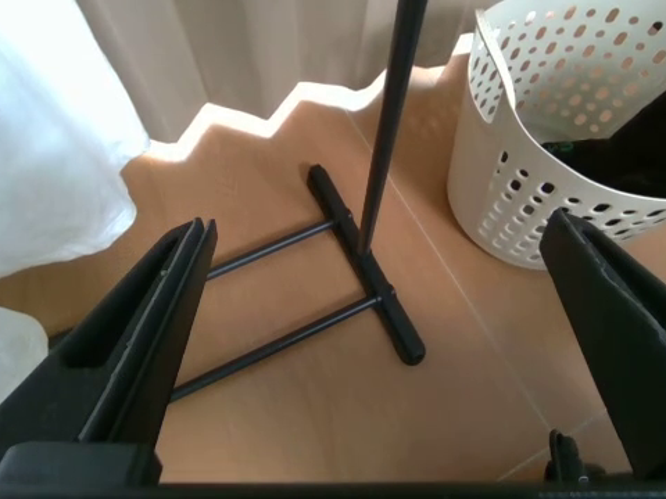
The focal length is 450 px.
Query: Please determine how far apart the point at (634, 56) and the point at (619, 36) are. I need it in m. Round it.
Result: That's roughly 0.04 meters.
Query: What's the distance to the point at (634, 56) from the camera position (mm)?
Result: Estimated at 740 millimeters.
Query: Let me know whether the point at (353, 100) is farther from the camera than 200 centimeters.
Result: Nope
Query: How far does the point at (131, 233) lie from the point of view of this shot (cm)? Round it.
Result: 84 centimeters, roughly.
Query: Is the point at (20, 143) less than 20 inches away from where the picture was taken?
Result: Yep
